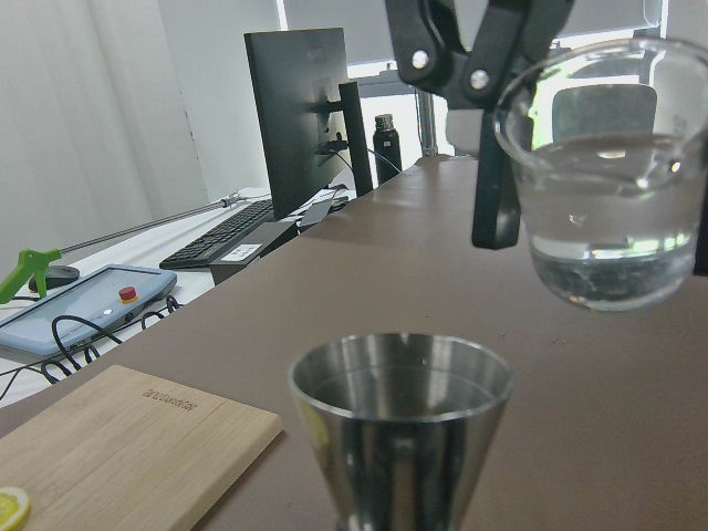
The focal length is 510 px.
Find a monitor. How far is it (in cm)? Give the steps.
Location: (308, 107)
Opposite edges: (295, 31), (322, 188)
Span in pixels = √((322 - 295)² + (188 - 31)²) = 159 px
True span ≈ 31.5 cm
Distance from the camera = focal length · true span / span in pixels = 510 · 31.5 / 159 = 101.0 cm
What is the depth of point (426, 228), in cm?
88.9
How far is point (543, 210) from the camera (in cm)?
13.6
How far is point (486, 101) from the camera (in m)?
0.138
